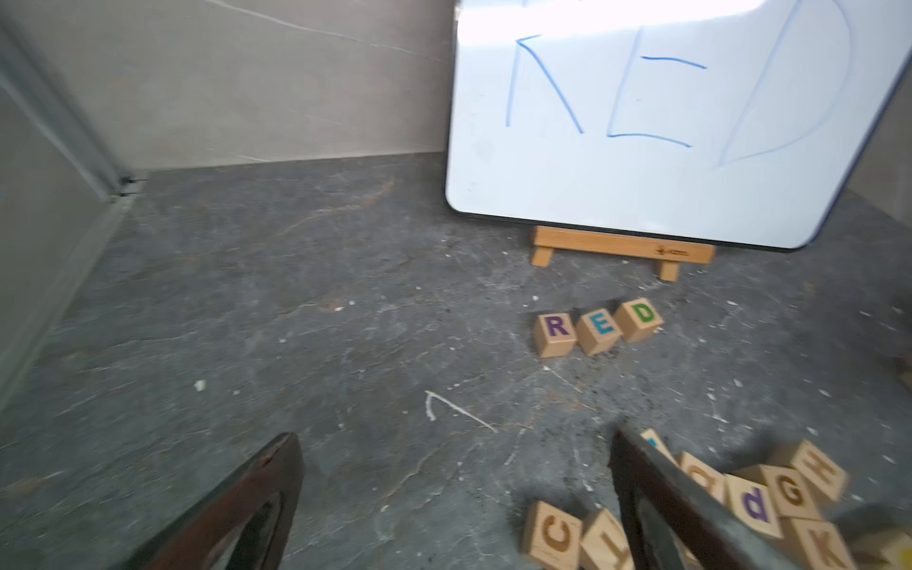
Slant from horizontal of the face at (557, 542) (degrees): 2 degrees
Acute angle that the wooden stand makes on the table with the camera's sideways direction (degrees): 2 degrees
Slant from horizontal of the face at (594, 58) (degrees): 62 degrees
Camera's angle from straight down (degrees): 37 degrees
